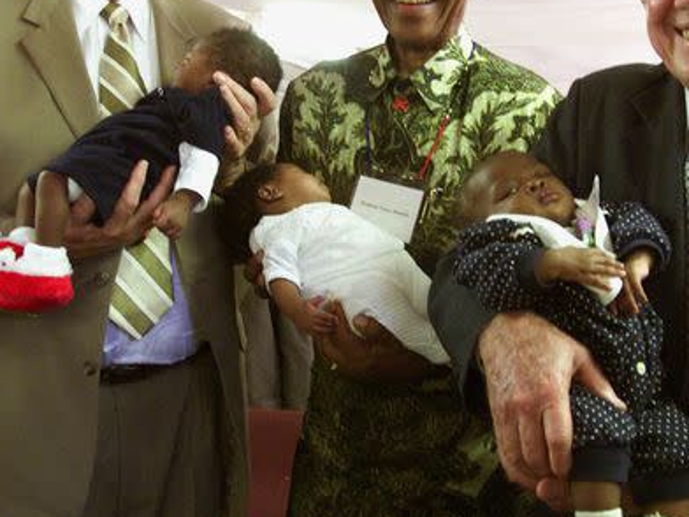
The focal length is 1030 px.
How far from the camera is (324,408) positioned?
6.78ft

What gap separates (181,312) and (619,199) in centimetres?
85

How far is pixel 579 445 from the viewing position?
1383 mm

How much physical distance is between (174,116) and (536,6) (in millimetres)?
6094

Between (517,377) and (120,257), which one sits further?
(120,257)

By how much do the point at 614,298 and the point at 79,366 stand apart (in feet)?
3.13

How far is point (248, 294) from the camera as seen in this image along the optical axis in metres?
2.65

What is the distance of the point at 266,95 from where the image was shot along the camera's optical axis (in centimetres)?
202

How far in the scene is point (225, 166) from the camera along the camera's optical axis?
2.15 meters

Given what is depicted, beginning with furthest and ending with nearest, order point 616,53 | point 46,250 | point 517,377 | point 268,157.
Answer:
point 616,53 > point 268,157 > point 46,250 > point 517,377

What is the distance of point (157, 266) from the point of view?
6.49 ft

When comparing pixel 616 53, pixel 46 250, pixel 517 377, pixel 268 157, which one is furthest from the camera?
pixel 616 53

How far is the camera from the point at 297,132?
7.03ft

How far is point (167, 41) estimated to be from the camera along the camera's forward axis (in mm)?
2047

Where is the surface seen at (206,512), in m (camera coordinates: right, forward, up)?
(-0.27, 2.06, -0.50)

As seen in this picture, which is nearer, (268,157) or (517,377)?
(517,377)

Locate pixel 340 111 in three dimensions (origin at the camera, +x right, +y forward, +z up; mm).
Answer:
(-9, 2098, 300)

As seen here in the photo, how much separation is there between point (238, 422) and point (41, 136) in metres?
0.67

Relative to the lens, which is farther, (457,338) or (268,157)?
(268,157)

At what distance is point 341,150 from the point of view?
2.09m

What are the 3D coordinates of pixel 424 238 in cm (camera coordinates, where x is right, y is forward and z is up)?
(16, 201, 4)

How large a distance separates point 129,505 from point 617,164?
108 cm

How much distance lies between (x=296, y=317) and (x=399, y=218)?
0.28 m
